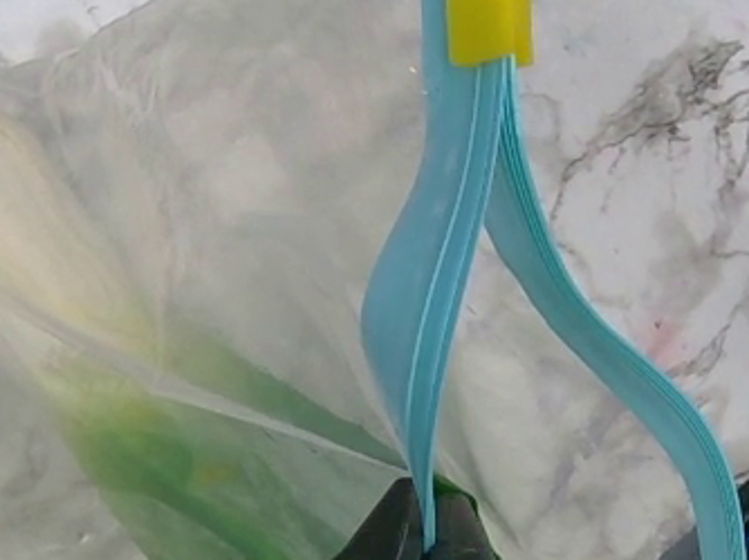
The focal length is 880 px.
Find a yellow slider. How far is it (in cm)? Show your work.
Pixel: (483, 5)
Opposite edges: (447, 5), (530, 5)
Size in pixels = 530 - 447 = 83 px
Real size: about 1.1 cm
Distance = focal length * real size / size in pixels = 880 * 1.1 / 83 = 11.7 cm
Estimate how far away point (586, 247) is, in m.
0.424
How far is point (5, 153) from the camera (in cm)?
30.5
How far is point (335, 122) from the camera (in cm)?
36.0
